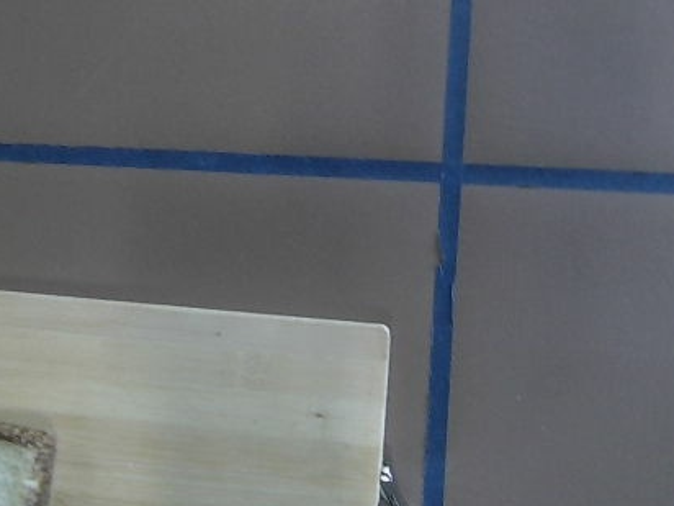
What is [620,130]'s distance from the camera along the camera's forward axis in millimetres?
362

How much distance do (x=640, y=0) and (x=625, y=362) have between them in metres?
0.176

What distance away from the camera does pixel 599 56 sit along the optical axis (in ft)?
1.195

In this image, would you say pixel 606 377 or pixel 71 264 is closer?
pixel 606 377

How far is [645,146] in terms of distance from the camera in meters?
0.361

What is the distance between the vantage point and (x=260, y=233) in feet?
1.247

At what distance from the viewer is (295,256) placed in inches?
14.87

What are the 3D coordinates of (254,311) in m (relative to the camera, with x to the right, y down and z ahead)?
(-0.041, 0.029, 0.379)

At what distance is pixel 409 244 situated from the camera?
0.372 metres

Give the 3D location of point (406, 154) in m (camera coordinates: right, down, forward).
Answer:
(0.035, -0.049, 0.374)

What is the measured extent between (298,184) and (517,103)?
0.115 meters

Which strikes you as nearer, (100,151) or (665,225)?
(665,225)

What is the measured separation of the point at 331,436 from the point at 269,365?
0.045 meters

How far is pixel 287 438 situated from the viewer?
362 millimetres

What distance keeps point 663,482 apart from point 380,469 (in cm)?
13.4

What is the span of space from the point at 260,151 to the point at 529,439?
0.193 meters

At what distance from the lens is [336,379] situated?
361 mm

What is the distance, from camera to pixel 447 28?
37.3 centimetres

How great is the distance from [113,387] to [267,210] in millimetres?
114

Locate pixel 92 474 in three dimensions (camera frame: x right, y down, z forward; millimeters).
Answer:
(-119, 107, 372)

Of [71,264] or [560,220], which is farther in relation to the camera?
[71,264]
